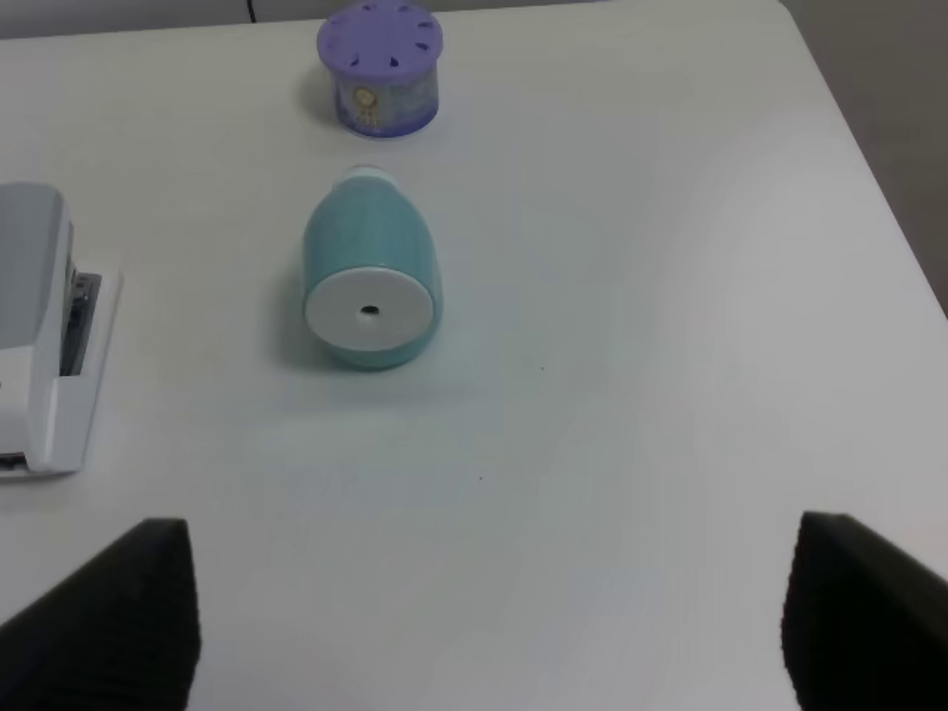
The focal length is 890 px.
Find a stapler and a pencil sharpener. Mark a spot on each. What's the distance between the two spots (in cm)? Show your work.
Stapler: pixel (37, 348), depth ~ 39.4 cm
Pencil sharpener: pixel (368, 286), depth ~ 39.4 cm
Difference in the image plane ~ 14.7 cm
Depth difference = 39.4 - 39.4 = 0.0 cm
Distance = sqrt(difference in the image plane**2 + depth difference**2) = sqrt(14.7**2 + 0.0**2) = 14.7 cm
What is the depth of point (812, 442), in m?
0.429
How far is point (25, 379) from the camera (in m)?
0.387
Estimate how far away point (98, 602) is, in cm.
9.3
